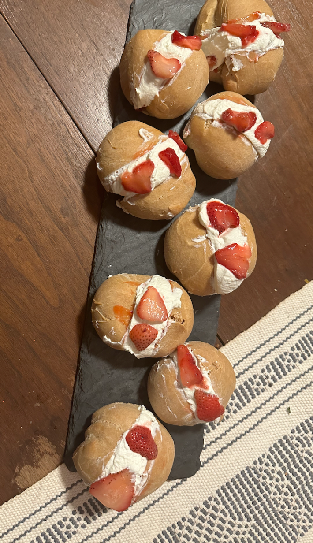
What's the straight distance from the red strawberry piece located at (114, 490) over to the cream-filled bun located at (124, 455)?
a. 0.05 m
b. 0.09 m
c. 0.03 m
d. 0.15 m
c.
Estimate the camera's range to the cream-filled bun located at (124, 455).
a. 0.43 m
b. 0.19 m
a.
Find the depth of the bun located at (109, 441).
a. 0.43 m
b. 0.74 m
a.
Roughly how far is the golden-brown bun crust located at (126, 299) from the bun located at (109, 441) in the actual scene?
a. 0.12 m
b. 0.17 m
a.
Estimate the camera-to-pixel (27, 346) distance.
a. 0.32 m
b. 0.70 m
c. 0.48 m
c.
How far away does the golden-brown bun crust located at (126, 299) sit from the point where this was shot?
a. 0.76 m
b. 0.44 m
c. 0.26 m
b.
